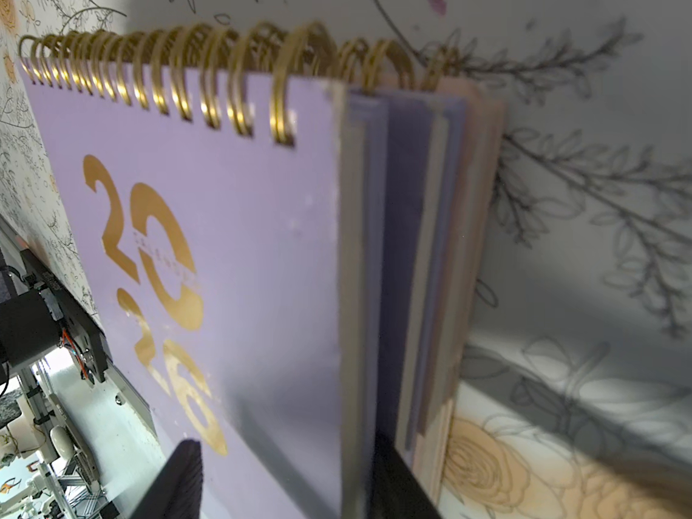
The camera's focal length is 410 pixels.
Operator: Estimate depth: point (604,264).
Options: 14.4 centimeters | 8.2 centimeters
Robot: 8.2 centimeters
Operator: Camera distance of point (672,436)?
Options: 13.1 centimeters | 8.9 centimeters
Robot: 8.9 centimeters
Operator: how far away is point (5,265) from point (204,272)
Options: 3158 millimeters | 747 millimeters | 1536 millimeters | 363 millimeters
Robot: 747 millimeters
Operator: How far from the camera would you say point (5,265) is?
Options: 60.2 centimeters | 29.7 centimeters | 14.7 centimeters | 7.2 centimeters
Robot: 60.2 centimeters
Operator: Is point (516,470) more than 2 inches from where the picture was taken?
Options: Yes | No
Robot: Yes
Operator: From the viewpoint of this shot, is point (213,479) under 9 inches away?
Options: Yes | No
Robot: Yes
